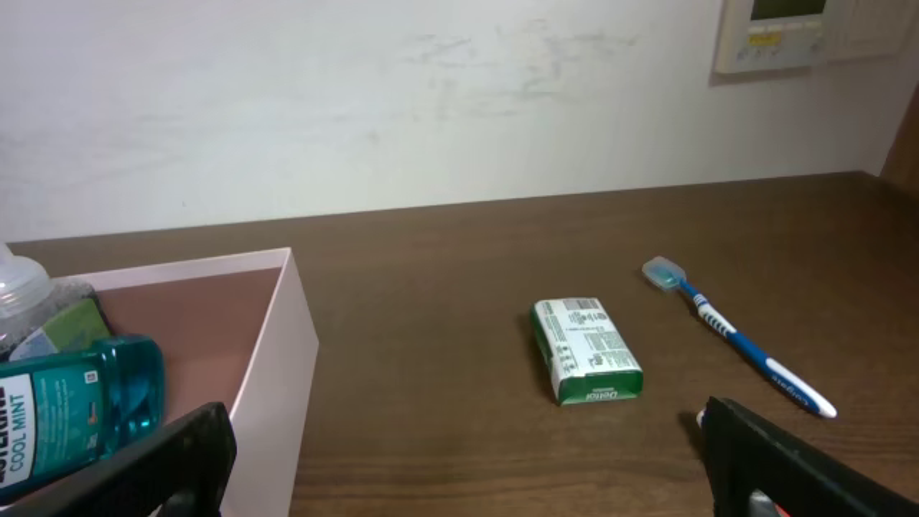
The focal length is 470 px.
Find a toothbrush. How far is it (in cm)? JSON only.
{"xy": [665, 273], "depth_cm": 42.1}
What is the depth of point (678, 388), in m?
0.32
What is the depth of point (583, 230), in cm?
53.5
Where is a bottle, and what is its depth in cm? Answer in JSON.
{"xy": [81, 397], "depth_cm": 26.6}
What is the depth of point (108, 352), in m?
0.28
